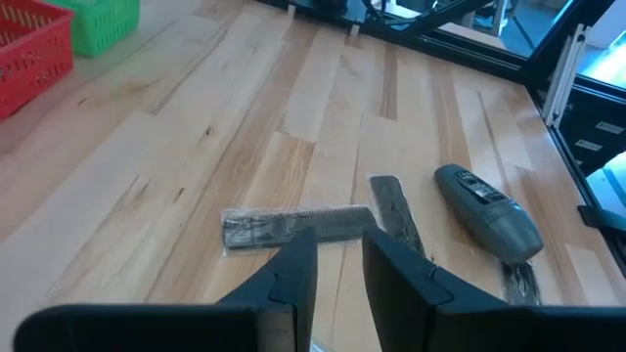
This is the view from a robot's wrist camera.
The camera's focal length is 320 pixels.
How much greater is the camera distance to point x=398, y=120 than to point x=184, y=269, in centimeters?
17.1 centimetres
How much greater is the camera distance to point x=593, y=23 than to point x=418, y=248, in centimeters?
18.5 centimetres
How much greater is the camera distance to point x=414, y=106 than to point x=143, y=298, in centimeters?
21.9 centimetres
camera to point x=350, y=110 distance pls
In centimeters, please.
37.7 centimetres
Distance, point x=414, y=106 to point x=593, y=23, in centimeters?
30.2 centimetres
